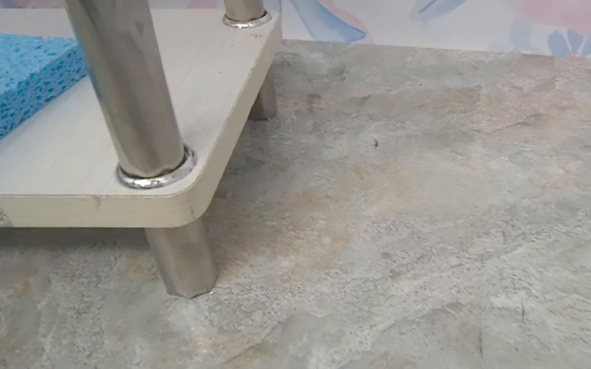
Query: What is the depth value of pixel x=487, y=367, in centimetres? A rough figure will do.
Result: 20 centimetres.
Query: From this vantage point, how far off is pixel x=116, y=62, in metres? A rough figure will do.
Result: 0.19 metres.
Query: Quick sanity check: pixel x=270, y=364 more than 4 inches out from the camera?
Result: Yes.
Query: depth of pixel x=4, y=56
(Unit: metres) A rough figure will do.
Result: 0.29 metres.
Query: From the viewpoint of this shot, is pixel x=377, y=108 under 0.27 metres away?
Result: No.
